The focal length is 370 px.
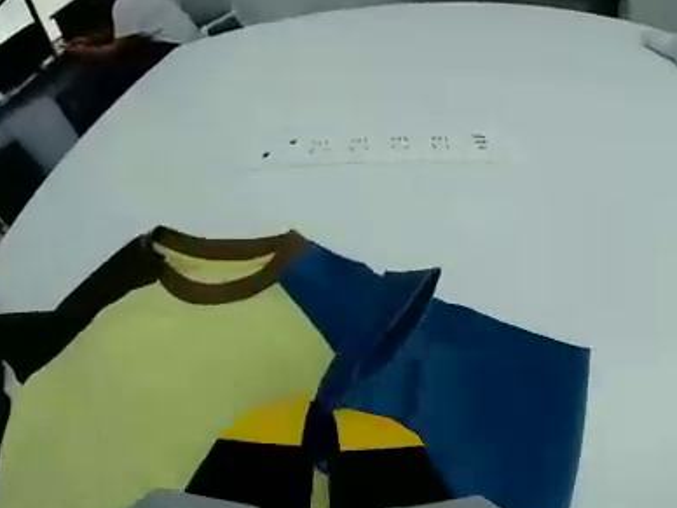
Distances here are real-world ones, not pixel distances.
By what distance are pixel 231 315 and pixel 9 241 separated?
1.570 feet

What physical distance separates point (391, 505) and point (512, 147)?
35.1 cm

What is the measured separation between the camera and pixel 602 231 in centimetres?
25.0

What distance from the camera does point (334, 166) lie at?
0.355 metres

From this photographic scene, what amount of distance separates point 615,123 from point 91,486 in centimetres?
62.5

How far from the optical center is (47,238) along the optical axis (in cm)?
39.0

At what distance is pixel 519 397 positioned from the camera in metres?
0.188

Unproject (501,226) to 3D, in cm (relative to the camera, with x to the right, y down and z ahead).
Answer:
(13.1, -2.1, 27.4)

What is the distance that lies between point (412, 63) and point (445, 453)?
0.495m

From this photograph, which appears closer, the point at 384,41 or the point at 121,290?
the point at 121,290

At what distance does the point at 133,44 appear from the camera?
4.701ft

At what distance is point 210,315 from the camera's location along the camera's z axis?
0.265m

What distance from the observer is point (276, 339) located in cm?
24.2

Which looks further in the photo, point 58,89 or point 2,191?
point 2,191

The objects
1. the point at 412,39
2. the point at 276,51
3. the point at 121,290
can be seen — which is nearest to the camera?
the point at 121,290

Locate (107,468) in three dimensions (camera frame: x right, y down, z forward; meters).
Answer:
(-0.161, 0.158, 0.192)

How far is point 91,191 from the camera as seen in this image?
0.436 m

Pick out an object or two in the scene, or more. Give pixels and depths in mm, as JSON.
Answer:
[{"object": "collar", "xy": [224, 259], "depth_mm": 292}, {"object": "blue sleeve", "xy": [465, 386], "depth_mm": 200}]
